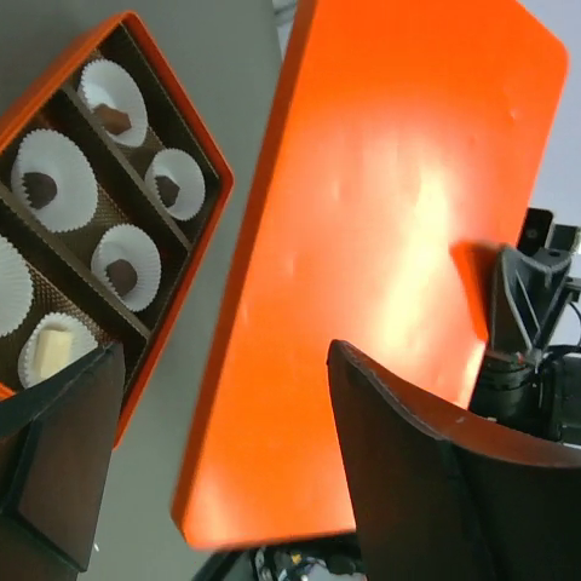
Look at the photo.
Measured only along the gripper's pointing direction, how far away from the fingertips is the lid at (413,111)? Roughly is fine.
It's 6 inches.
From the wrist camera view, is the lid at (413,111) on the gripper's left side?
No
